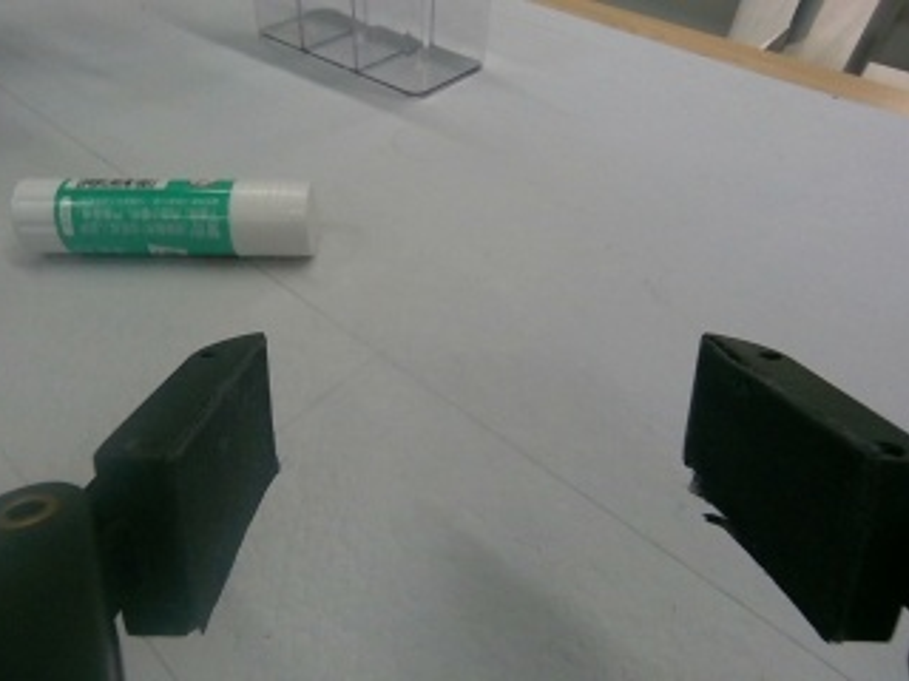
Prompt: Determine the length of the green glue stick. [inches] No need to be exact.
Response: ~4 inches

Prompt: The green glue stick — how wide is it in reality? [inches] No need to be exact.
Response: ~1 inch

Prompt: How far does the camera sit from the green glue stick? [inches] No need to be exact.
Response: ~8 inches

